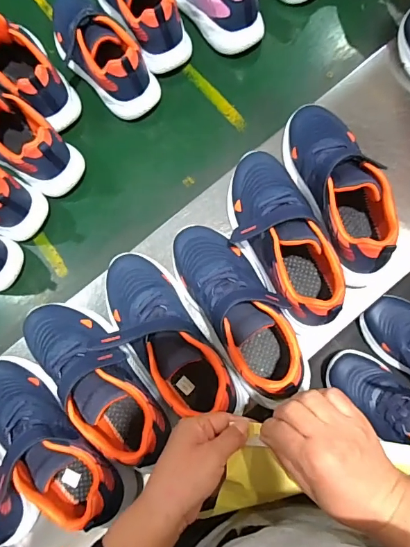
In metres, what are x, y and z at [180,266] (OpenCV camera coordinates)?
(-0.032, -0.009, 0.514)

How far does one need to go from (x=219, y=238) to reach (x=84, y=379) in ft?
0.773

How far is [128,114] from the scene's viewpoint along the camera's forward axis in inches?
25.21

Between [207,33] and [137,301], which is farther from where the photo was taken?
[207,33]

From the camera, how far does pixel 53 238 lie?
617 mm

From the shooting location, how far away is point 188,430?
1.159ft

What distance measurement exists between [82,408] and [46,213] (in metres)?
0.322

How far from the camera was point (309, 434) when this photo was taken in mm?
317

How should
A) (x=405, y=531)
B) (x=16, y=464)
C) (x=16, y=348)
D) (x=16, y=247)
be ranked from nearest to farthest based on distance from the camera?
(x=405, y=531) < (x=16, y=464) < (x=16, y=348) < (x=16, y=247)

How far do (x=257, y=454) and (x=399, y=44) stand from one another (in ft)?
1.941

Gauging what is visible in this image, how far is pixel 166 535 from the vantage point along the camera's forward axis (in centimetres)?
30.8

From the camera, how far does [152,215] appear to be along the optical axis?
2.078 ft

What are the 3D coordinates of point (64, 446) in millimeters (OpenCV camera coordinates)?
(-150, 185, 430)

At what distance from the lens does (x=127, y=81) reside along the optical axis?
585 mm

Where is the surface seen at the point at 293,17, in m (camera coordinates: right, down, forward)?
(0.153, -0.440, 0.705)

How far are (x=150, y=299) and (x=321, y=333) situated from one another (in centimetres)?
22.0

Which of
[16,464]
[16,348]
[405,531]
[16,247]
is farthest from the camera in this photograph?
[16,247]

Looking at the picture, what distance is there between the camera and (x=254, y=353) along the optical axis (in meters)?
0.496

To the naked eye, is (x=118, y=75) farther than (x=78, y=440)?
Yes

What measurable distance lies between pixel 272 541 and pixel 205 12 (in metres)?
0.692

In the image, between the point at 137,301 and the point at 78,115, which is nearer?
the point at 137,301

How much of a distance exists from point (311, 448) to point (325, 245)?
8.98 inches

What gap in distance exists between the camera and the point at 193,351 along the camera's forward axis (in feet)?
1.497
